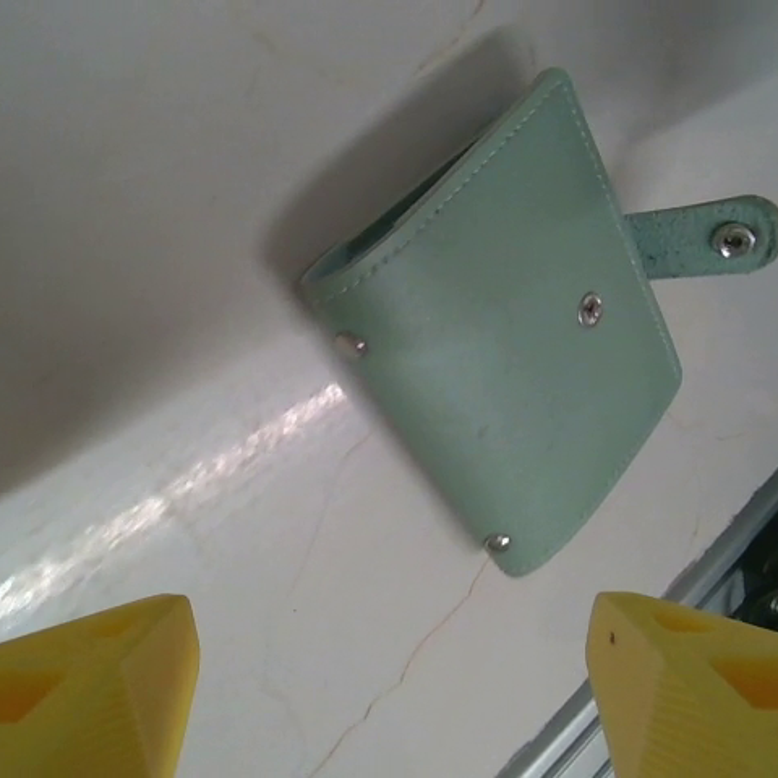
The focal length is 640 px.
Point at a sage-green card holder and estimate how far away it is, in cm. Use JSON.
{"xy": [495, 315], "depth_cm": 14.5}
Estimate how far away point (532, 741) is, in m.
0.227
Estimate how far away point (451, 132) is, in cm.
15.1
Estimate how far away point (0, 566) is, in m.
0.116
